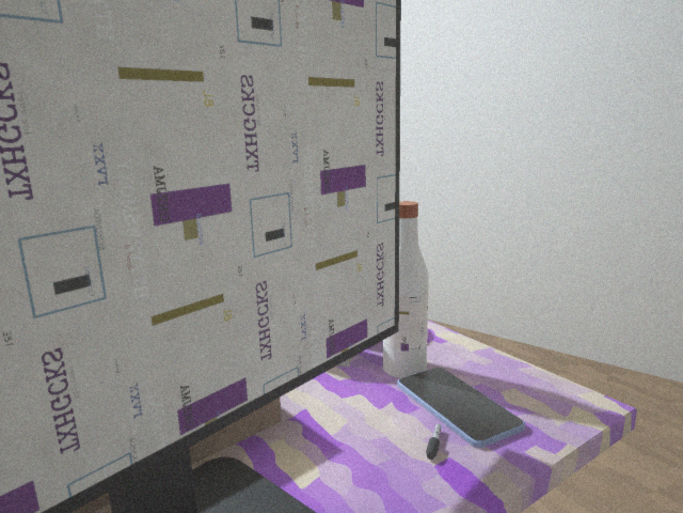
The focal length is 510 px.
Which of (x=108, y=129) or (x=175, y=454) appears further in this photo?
(x=175, y=454)

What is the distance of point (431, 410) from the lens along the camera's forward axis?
593mm

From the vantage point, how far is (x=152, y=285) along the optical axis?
33.6 centimetres

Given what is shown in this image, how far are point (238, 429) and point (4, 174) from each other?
37.2 centimetres

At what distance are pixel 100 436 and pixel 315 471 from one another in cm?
24.0

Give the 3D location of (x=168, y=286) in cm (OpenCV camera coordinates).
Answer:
(-11.8, 2.1, 34.5)

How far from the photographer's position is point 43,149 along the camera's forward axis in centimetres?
27.5

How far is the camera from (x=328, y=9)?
0.414 meters

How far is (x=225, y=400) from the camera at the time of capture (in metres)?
0.400

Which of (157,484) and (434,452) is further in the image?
(434,452)

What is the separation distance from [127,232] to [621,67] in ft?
8.512

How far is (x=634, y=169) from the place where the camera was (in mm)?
2380

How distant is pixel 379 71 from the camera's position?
1.558 ft

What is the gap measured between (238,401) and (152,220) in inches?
6.56

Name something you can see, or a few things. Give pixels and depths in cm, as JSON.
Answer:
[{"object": "plug", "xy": [433, 444], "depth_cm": 52.4}, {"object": "phone", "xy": [461, 407], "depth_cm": 59.2}, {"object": "bottle", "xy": [413, 301], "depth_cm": 64.8}]

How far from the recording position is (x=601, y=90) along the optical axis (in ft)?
7.841

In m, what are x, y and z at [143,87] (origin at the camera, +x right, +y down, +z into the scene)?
(-0.121, -0.104, 0.311)

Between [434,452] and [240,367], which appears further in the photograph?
[434,452]
